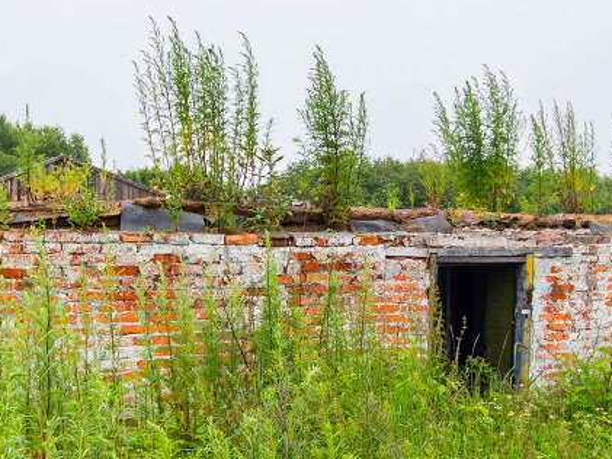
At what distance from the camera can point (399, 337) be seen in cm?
584

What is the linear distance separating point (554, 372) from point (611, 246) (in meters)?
1.60

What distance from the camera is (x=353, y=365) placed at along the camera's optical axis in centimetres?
448

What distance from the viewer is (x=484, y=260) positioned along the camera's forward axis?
641cm

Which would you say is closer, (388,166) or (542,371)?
(542,371)

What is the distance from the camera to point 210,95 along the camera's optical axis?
6105 millimetres

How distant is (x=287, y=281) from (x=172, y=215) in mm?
1117

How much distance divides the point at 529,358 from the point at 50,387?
15.9ft

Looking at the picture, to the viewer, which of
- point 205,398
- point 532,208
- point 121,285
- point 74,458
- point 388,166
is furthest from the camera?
point 388,166

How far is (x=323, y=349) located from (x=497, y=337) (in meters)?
3.22

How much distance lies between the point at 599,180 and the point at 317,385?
8.22m

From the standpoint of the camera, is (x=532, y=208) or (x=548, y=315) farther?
(x=532, y=208)

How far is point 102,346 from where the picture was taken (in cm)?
455

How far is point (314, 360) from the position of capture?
165 inches

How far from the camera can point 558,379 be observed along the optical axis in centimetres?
621

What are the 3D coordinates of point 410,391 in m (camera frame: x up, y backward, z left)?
(-1.13, -4.17, -0.73)

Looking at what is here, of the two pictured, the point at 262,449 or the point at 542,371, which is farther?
the point at 542,371

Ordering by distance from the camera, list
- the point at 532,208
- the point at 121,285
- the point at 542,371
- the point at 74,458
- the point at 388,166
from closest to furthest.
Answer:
1. the point at 74,458
2. the point at 121,285
3. the point at 542,371
4. the point at 532,208
5. the point at 388,166

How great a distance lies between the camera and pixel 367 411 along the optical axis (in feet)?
10.7

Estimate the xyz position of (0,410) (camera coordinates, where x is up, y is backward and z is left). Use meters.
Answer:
(-0.65, -2.33, 1.08)

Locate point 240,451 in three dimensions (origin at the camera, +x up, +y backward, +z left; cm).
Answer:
(-108, -300, 31)

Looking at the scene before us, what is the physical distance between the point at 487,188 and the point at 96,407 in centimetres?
685

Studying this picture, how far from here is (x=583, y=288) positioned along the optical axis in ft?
21.7
